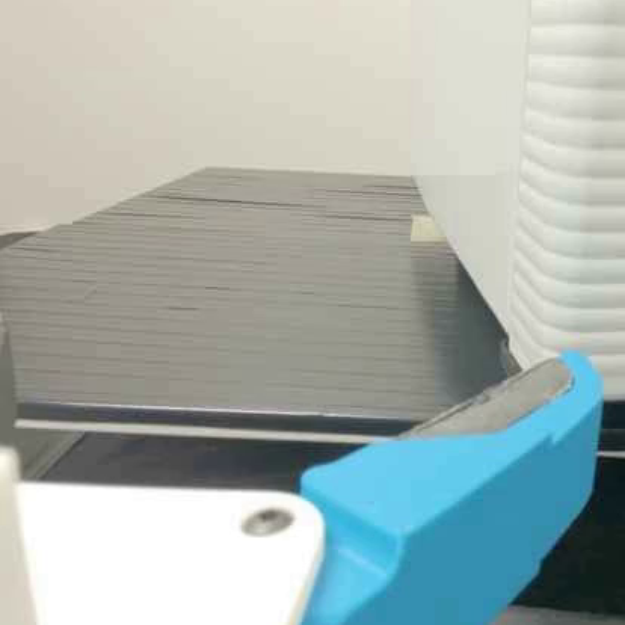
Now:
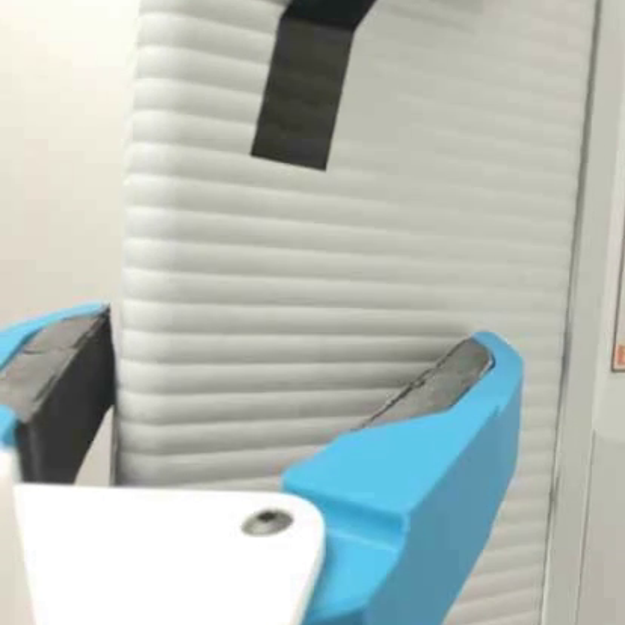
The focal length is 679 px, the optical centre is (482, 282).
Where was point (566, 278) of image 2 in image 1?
out of view
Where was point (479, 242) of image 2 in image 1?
out of view
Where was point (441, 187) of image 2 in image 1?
out of view
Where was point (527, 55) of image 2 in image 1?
out of view
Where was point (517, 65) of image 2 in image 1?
out of view
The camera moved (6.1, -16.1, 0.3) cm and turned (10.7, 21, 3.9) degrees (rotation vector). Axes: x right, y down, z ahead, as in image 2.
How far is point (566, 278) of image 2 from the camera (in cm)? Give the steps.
In image 1: out of view, so can't triangulate
Depth by eye ≈ 13.4 cm
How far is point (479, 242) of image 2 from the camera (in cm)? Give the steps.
In image 1: out of view, so can't triangulate
Depth by eye ≈ 12.3 cm
